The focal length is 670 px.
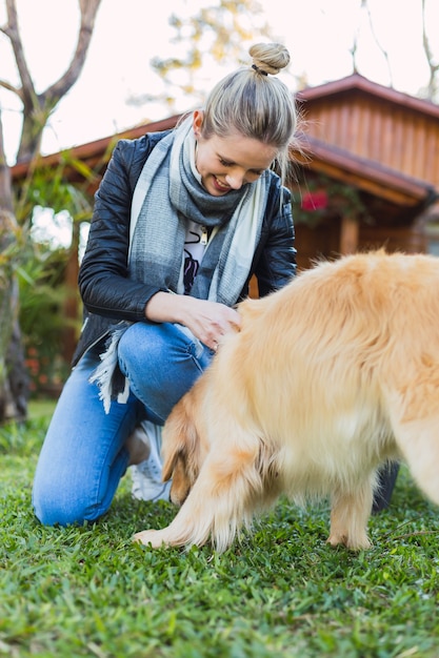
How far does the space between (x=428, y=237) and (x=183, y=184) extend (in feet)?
35.5

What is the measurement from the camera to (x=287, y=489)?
217cm

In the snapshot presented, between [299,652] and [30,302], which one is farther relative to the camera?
[30,302]

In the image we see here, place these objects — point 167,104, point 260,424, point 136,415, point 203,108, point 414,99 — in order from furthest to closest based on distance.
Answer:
point 167,104, point 414,99, point 136,415, point 203,108, point 260,424

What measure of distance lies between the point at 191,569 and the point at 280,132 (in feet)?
5.01

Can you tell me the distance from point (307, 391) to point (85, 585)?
2.65ft

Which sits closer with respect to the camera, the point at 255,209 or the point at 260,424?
the point at 260,424

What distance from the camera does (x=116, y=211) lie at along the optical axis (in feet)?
8.92

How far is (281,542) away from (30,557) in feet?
2.92

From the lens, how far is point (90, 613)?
1.59 m

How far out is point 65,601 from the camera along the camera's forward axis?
64.9 inches

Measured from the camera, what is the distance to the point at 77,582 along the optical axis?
1832mm

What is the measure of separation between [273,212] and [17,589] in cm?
186

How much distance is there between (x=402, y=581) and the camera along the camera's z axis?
195 cm

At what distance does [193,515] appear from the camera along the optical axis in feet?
7.15

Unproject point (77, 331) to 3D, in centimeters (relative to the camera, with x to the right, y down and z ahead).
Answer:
(-208, 4, 977)

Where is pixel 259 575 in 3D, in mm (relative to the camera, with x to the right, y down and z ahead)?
(118, 726, 1963)

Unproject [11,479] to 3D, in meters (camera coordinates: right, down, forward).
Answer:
(-1.15, 0.84, 3.69)

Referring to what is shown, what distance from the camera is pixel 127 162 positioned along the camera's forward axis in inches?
108

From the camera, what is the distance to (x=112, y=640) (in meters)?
1.41

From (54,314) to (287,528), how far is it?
28.0ft

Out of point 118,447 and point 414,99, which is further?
point 414,99

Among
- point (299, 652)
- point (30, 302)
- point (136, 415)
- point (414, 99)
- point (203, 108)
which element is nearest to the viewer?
point (299, 652)
